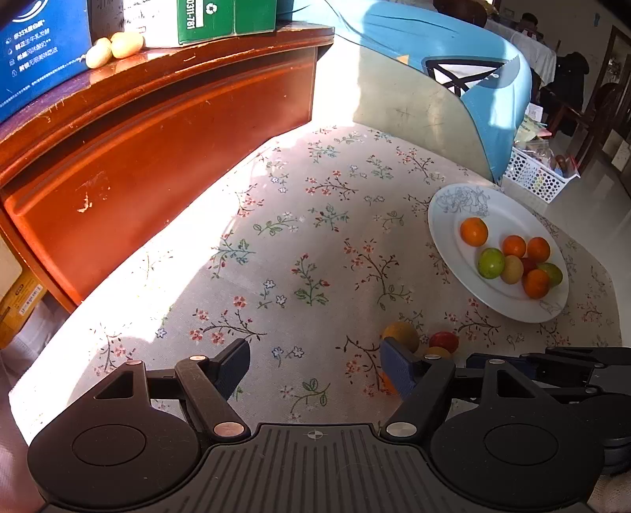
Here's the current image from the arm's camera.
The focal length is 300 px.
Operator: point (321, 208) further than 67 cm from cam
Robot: no
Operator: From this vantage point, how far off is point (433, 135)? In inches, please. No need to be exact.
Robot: 15 in
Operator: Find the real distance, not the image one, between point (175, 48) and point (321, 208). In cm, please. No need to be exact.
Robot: 23 cm
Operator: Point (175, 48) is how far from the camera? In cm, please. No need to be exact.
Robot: 18 cm
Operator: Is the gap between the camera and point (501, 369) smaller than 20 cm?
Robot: yes
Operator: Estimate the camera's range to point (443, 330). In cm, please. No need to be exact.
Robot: 24 cm
